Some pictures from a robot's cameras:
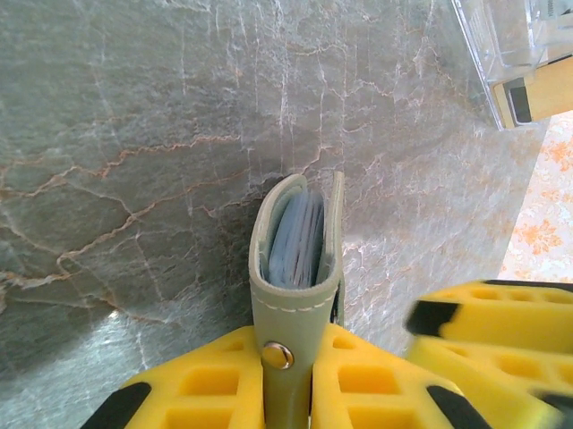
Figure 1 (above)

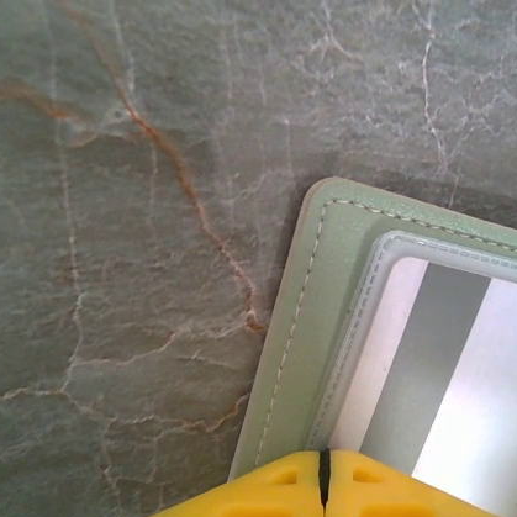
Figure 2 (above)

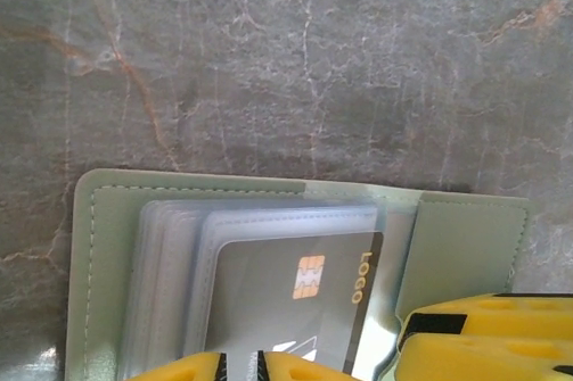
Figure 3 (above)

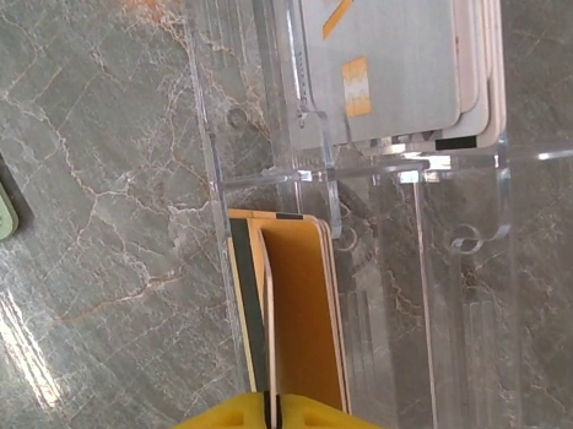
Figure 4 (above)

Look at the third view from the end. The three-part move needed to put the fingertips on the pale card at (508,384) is 3.8 cm right, 1.3 cm up and 1.2 cm forward.
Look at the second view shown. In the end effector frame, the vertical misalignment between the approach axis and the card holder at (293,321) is 3.1 cm up.
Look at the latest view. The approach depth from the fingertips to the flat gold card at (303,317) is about 2.0 cm.
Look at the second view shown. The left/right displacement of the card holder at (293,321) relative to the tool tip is 0.5 cm left.
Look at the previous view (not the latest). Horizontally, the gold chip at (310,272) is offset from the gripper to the right.
